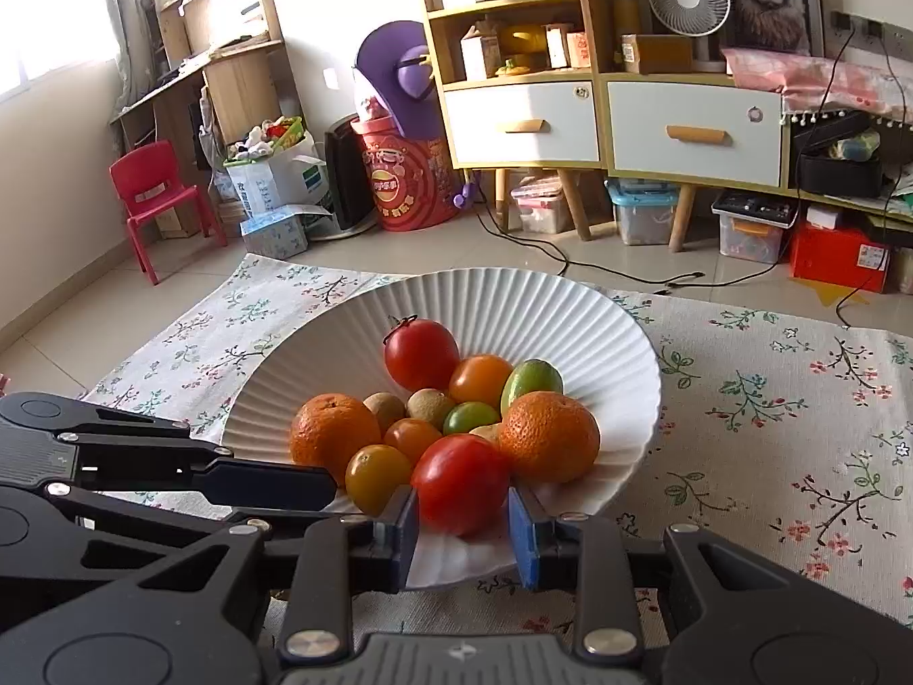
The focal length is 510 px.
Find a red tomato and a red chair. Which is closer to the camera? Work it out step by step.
Red tomato: pixel (461, 481), depth ≈ 16.4 cm
Red chair: pixel (152, 197), depth ≈ 168.7 cm
Comparison: 16.4 < 168.7
Answer: red tomato
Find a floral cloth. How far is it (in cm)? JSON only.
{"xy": [804, 461], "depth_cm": 19.4}
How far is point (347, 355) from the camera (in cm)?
28.6
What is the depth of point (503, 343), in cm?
27.9
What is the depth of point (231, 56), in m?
1.318
